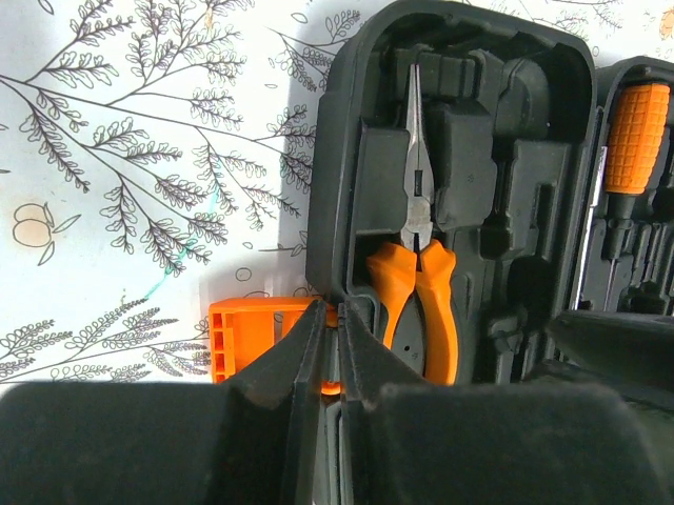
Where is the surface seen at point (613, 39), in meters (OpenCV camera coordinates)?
(0.166, -0.133, 0.245)

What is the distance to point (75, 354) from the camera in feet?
0.45

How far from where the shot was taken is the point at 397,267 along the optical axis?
167mm

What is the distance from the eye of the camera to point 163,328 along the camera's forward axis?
0.494ft

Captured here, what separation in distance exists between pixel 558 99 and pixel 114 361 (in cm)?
22.7

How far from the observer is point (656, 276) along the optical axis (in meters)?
0.28

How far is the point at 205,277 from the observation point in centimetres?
15.4

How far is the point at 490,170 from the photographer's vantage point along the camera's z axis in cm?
18.1

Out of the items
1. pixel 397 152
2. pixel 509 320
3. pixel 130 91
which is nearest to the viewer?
pixel 130 91

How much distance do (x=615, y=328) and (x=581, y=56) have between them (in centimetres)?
13.2

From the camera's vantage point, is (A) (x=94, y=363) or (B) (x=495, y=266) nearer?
(A) (x=94, y=363)

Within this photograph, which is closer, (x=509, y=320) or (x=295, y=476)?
(x=295, y=476)

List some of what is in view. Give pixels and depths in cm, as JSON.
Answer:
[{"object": "slotted pliers", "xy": [419, 201], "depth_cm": 16.6}, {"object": "case", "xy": [506, 158], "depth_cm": 18.8}]

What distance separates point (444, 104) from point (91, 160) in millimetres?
131

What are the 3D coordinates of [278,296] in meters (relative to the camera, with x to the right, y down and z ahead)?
(-0.026, 0.016, 0.171)

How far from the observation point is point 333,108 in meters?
0.14

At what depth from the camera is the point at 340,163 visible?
0.14m

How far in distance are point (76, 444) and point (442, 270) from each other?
0.16 meters
